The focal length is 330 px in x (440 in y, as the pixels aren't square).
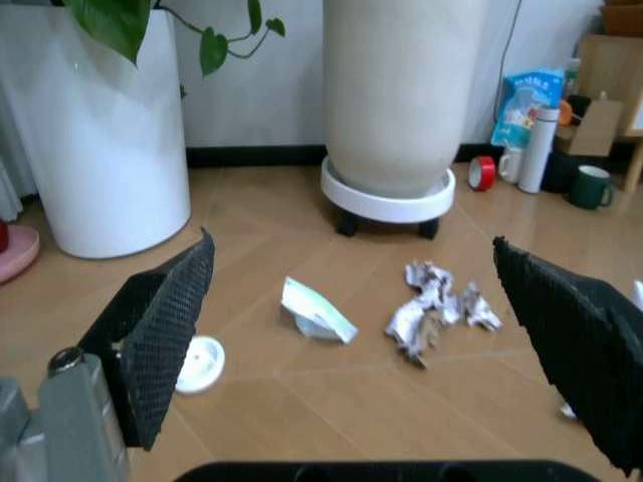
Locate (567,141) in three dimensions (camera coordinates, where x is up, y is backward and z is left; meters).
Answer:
(0.270, -1.141, -0.882)

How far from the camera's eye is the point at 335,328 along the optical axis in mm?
641

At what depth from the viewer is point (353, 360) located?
620 mm

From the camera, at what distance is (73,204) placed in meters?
0.764

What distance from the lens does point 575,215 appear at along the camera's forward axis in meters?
1.059

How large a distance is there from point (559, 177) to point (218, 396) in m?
1.254

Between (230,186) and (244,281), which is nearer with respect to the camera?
(244,281)

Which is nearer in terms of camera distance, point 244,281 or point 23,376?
point 23,376

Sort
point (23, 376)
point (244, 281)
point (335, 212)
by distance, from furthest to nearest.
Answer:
point (335, 212) > point (244, 281) > point (23, 376)

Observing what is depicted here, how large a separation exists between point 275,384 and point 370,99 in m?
0.528

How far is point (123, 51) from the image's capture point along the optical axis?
626 millimetres

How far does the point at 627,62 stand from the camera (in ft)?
3.548

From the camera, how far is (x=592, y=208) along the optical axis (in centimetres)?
108.8

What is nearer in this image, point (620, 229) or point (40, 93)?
point (40, 93)

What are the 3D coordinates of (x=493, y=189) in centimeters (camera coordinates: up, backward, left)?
(14.9, -119.9, -65.0)

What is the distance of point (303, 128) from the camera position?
1298 mm

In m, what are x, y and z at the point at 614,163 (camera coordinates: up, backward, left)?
(0.255, -1.375, -1.265)

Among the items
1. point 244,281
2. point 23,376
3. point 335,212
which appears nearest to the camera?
point 23,376

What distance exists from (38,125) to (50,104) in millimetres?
55

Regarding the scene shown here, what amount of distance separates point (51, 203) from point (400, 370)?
0.855m

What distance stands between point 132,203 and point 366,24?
2.110 feet

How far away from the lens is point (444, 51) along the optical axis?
732 millimetres

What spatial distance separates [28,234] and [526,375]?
3.916ft
